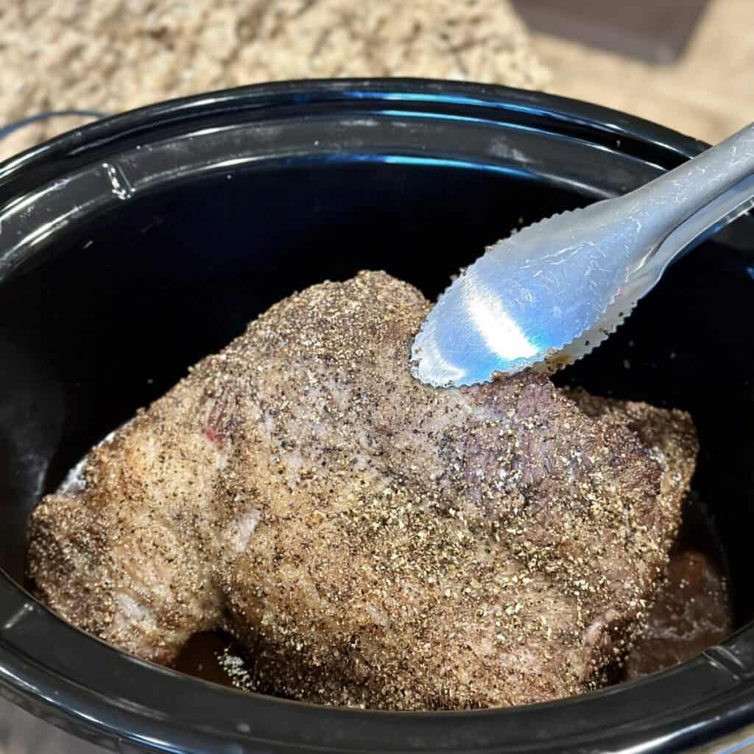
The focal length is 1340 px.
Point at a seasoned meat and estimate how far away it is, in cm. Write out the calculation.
Position in the image: (372, 516)
Endpoints: (37, 507), (676, 530)
Apparent span = sqrt((676 - 37)^2 + (530 - 507)^2) = 639 px
Real span ≈ 23.0 cm
Distance from the camera = focal length * real span / apparent span = 1340 * 23.0 / 639 = 48.2 cm
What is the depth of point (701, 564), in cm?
55.3
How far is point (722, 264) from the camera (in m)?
0.53
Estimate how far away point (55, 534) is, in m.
0.51
